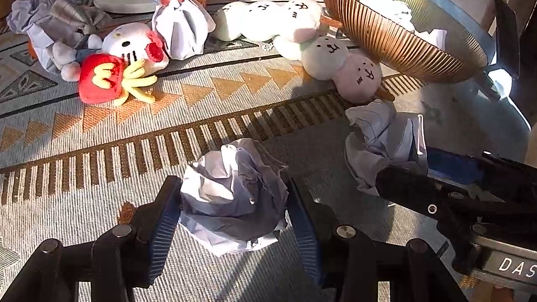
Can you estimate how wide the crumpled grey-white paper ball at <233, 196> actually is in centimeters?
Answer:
Approx. 4.6 cm
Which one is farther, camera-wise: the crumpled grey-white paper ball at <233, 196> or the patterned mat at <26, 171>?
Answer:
The patterned mat
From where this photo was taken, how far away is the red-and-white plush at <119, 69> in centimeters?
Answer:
Approx. 17.0 cm
